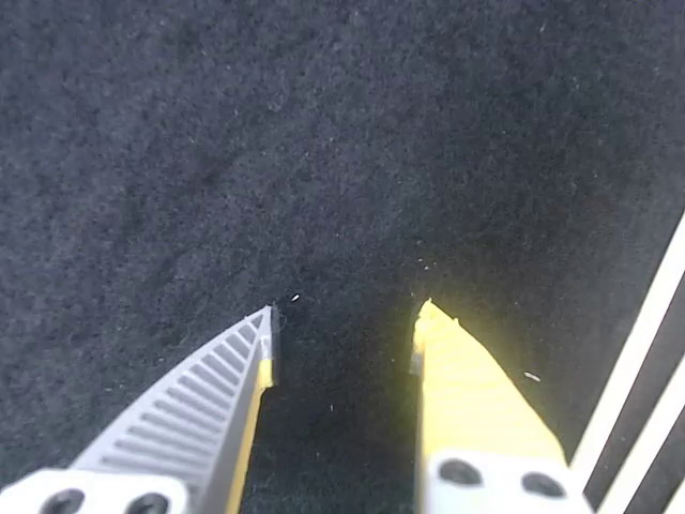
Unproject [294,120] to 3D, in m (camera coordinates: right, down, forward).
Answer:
(-0.009, -0.031, 0.117)

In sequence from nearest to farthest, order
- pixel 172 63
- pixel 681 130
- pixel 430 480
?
pixel 430 480 < pixel 172 63 < pixel 681 130

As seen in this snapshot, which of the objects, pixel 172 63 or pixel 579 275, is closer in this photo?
pixel 172 63

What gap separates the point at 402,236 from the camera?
124 mm

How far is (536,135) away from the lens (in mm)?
127

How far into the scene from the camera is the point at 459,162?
0.124 meters

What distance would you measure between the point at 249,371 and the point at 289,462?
1.68 inches

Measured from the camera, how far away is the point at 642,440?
14.2cm

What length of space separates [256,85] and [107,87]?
1.30 inches

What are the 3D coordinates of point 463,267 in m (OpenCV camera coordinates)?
(0.035, 0.004, 0.128)

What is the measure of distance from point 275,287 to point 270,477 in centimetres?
5.0

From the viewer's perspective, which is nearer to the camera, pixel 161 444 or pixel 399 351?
pixel 161 444

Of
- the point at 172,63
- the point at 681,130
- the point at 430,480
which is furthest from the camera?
the point at 681,130

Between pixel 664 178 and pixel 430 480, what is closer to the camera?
pixel 430 480

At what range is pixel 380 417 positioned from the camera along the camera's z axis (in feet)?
0.424

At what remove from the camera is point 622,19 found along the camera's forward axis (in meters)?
0.126

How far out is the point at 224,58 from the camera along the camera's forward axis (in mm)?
113

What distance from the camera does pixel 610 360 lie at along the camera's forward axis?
0.137m

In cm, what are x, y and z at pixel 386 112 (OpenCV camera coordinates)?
(1.4, -3.4, 12.0)

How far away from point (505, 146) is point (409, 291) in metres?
0.045

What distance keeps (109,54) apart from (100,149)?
0.021 m

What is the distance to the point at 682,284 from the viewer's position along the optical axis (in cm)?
13.7

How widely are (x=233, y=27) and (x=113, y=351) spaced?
3.20 inches
